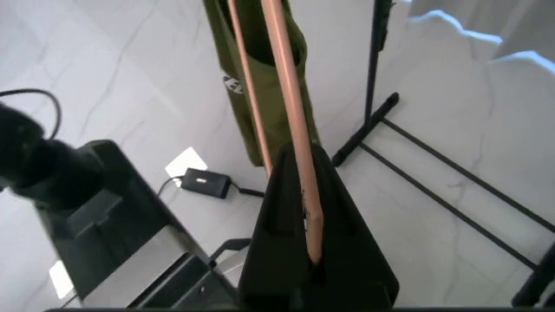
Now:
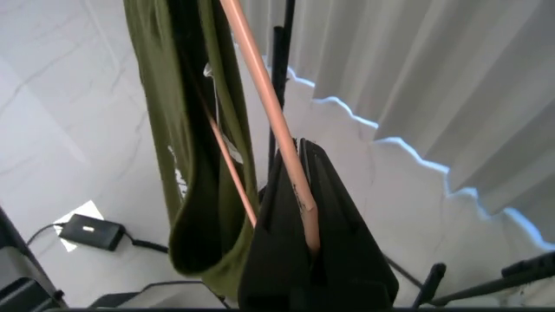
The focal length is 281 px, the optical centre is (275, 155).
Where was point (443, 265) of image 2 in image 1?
out of view
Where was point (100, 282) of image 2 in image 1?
[218, 225]
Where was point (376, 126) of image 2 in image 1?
[498, 40]
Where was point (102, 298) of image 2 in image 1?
[227, 242]
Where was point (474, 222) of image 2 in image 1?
out of view
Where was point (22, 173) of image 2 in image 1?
[140, 135]
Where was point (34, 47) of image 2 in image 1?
[121, 14]
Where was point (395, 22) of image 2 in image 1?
out of view
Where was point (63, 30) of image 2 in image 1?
out of view
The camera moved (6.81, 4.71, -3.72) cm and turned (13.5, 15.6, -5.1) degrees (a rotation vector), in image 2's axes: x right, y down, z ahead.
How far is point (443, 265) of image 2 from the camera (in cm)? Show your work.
Match in image 1: out of view, so can't triangulate
Depth by eye ≈ 104.3 cm
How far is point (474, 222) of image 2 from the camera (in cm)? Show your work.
Match in image 1: out of view, so can't triangulate
Depth by eye ≈ 119.5 cm
